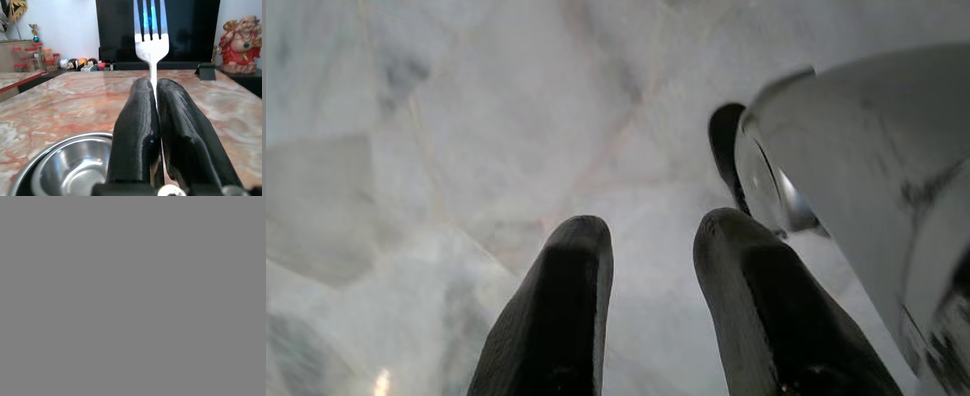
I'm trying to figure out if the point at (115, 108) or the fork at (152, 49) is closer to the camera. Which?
the fork at (152, 49)
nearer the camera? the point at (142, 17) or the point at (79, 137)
the point at (142, 17)
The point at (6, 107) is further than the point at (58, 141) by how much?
approximately 26.4 centimeters
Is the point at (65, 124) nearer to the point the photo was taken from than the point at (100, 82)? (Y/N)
Y
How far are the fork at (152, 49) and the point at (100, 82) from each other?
approximately 65.6 centimeters
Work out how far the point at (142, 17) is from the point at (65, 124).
approximately 36.5 centimeters
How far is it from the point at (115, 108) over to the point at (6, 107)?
approximately 37.0 centimeters
